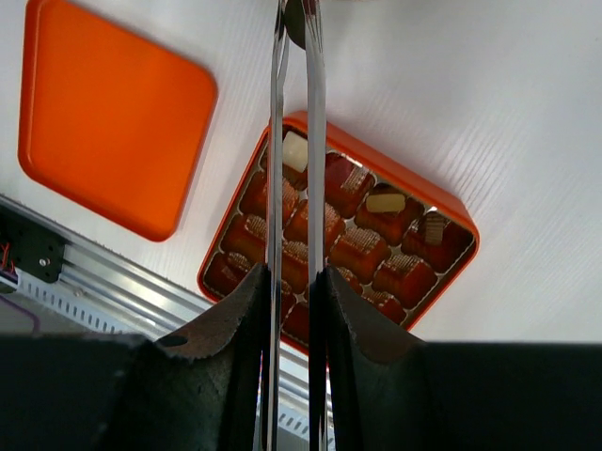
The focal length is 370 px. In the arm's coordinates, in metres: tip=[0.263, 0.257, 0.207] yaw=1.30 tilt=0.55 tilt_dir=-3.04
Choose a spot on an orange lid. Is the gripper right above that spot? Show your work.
Orange lid: pixel (118, 110)
Where the gripper would land: (345, 176)
Error right in the image ≈ -0.220 m
Error up in the image ≈ 0.048 m
Image right, in the arm's axes = (cos(yaw), sin(yaw)) = (cos(1.30), sin(1.30)) = (0.267, 0.964)
Image up, in the arm's axes = (-sin(yaw), cos(yaw)) = (-0.964, 0.267)
Move = error right × image right + error up × image up = -0.220 × (0.267, 0.964) + 0.048 × (-0.964, 0.267) = (-0.105, -0.199) m
Goal = tip + move = (0.263, 0.257) + (-0.105, -0.199) = (0.158, 0.058) m
Length of the move = √((-0.105)² + (-0.199)²) = 0.225 m
Lined up (within 0.02 m)? 0.225 ≥ 0.02, so no
